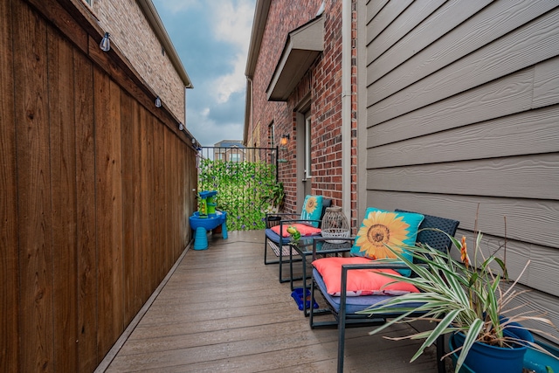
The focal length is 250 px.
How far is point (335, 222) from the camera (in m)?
2.17
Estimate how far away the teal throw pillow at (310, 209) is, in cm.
283.1
